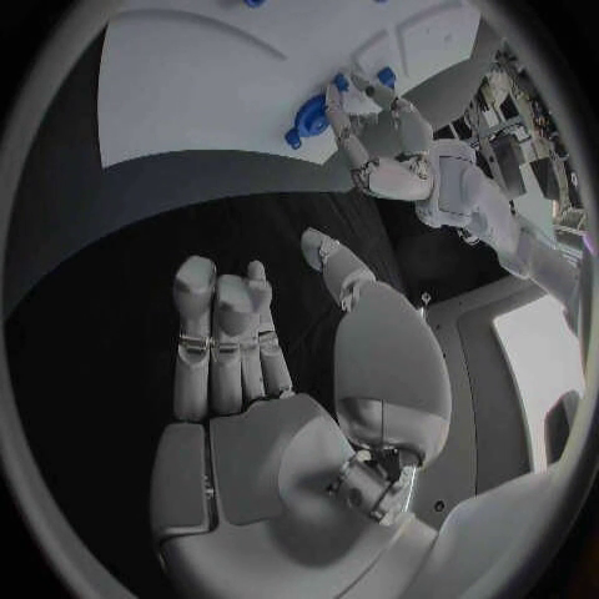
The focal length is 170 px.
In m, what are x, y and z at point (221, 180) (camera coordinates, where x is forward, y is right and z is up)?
(0.215, -0.112, 0.144)

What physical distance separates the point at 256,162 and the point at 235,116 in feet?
0.318

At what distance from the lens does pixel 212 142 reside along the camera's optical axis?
14.6 centimetres

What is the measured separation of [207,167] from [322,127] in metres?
0.164

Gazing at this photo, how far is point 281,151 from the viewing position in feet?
0.760

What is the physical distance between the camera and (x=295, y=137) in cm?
19.6

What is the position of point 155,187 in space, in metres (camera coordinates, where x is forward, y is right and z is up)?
(0.140, -0.165, 0.105)

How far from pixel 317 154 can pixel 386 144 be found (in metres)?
0.279

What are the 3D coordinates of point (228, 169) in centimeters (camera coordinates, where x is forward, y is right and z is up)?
(20.3, -9.6, 15.0)

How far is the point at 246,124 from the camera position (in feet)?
0.488

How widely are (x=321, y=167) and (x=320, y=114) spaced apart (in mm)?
205

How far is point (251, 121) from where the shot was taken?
14.9 cm

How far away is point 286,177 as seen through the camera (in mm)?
326

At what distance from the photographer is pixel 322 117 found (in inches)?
6.82

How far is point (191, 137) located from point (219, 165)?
0.063 metres

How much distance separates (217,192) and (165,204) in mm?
87

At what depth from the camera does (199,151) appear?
0.471 ft

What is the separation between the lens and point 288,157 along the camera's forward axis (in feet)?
0.855
